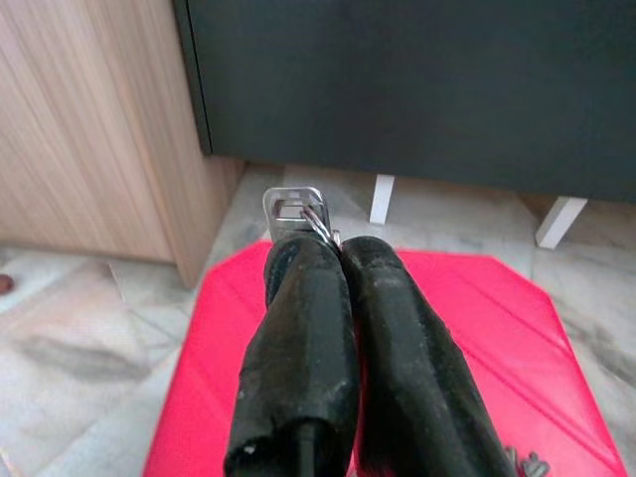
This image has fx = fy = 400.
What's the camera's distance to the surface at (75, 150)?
58.3 cm
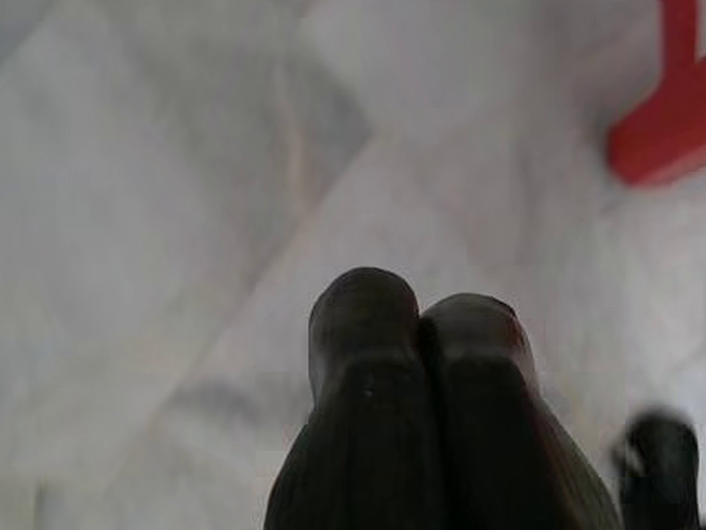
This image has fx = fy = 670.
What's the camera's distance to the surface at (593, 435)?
61.9 cm
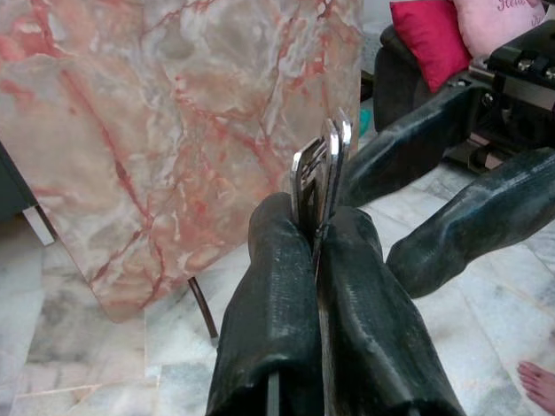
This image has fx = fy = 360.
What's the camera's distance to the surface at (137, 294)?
75.2 cm
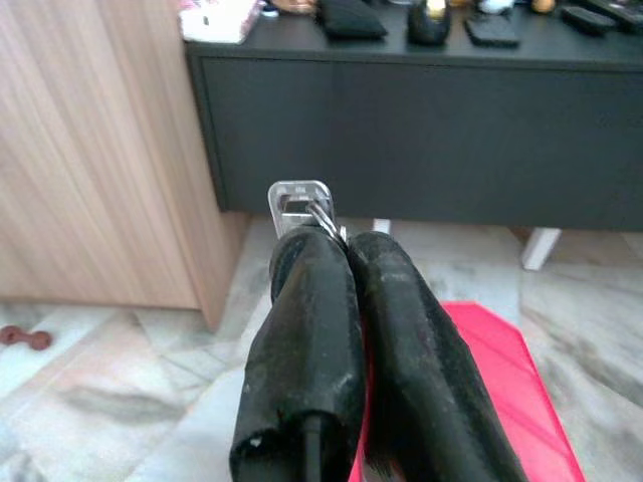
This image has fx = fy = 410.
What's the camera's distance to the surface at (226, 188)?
82.8 cm
